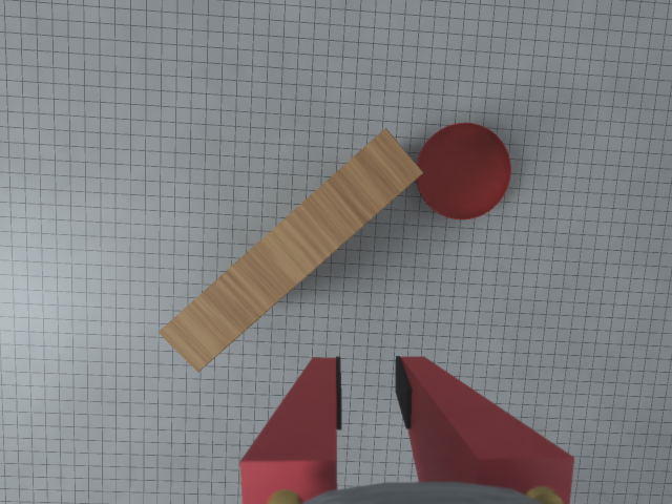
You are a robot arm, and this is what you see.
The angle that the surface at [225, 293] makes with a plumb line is 90°.
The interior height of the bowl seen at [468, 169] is 0.022 m.
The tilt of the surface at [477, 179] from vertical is 88°.
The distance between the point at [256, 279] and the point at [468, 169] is 0.271 m.
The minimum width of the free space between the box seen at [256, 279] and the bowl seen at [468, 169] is 0.027 m.
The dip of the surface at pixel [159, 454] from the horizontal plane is 0°.
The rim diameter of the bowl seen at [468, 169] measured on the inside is 0.095 m.
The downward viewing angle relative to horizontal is 83°.
